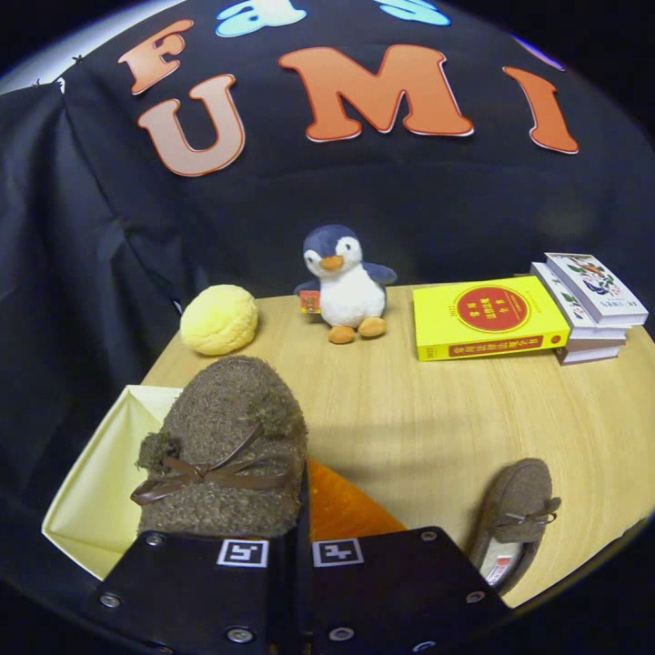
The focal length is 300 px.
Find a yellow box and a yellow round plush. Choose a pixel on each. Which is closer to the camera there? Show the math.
Yellow box: at (496, 317), depth ≈ 41.3 cm
Yellow round plush: at (221, 315), depth ≈ 55.0 cm
Depths: 41.3 < 55.0
Answer: yellow box
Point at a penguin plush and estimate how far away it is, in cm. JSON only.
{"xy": [350, 280], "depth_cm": 50.5}
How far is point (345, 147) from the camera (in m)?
0.52
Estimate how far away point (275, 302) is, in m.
0.73
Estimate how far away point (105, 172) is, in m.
0.69
